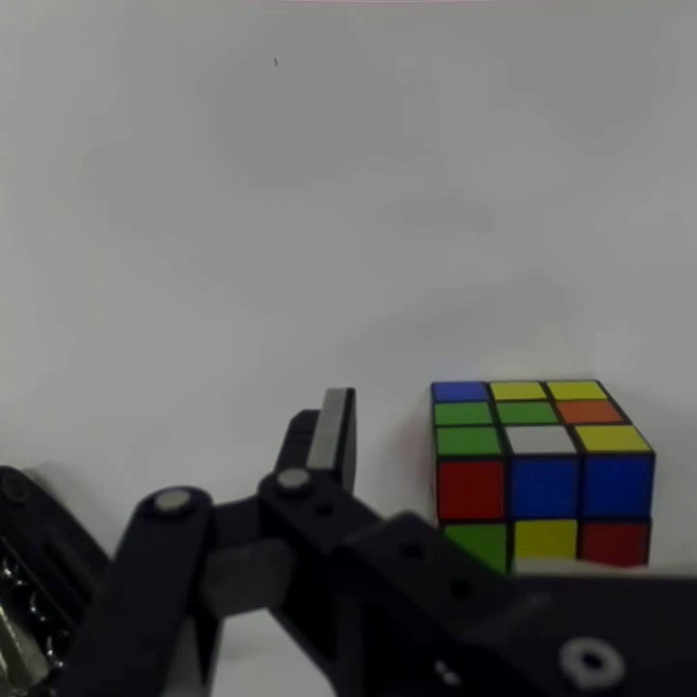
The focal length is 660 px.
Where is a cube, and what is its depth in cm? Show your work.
Pixel: (544, 475)
Edge pixels: (434, 477), (654, 473)
Size in pixels = sqrt((654 - 434)**2 + (477 - 473)**2) = 220 px
Physical size ~ 5.3 cm
Distance from the camera = focal length * physical size / size in pixels = 660 * 5.3 / 220 = 15.9 cm
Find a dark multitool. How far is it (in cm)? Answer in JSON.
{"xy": [15, 571], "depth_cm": 20.8}
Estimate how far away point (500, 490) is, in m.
0.162
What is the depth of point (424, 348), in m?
0.207
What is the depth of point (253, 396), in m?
0.212
